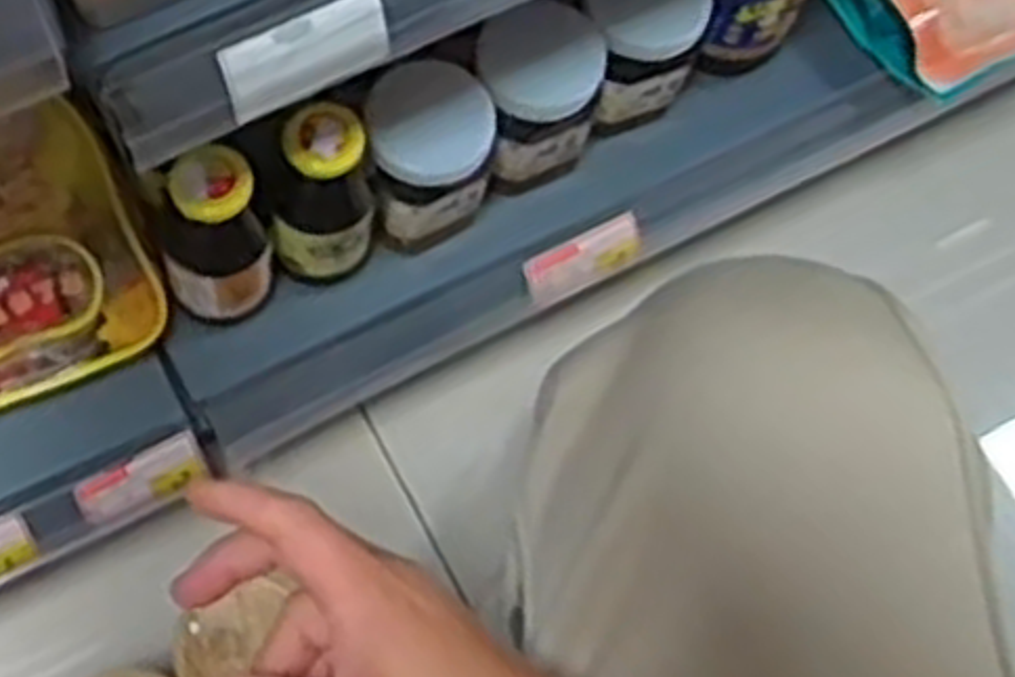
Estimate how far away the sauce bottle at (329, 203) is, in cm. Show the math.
Opposite edges: (325, 100), (325, 284)
Actual span ~ 10.1 cm
Span in pixels = 284 - 100 = 184 px
Focal length ~ 1470 px
Distance from the camera = focal length * actual span / span in pixels = 1470 * 10.1 / 184 = 80.7 cm
